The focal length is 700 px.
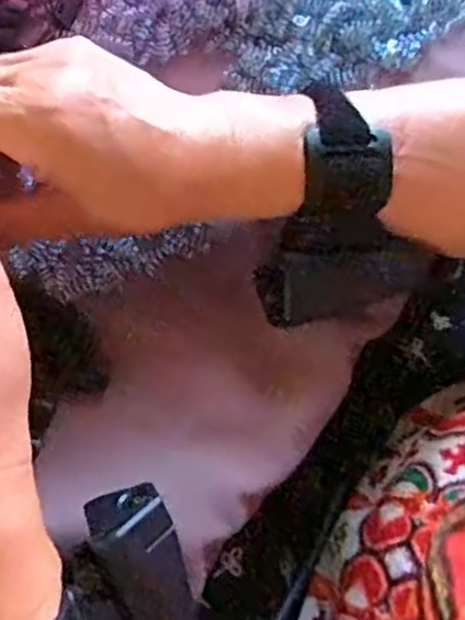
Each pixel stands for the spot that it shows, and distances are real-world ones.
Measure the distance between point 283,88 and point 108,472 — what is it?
21.2 cm

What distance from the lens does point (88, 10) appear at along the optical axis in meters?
0.351

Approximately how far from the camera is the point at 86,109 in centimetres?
24.1

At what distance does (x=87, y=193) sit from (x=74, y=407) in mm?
100

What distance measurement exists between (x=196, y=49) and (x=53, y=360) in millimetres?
182

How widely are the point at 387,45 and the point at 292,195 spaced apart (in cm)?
14.2

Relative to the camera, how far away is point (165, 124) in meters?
0.270

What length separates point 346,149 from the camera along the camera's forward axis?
0.961 ft

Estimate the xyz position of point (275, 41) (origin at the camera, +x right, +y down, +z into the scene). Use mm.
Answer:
(23, -145, 367)

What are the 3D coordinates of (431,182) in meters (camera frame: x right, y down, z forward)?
(0.083, -0.057, 0.313)

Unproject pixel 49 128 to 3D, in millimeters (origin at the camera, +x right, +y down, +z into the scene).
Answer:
(-65, -65, 236)

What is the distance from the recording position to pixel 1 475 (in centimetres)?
23.2

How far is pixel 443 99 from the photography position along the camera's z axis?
33.1 cm

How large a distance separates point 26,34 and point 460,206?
0.226 m

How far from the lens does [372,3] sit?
0.381 m

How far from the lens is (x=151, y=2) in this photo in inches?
14.03

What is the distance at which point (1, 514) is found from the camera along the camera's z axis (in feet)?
0.756
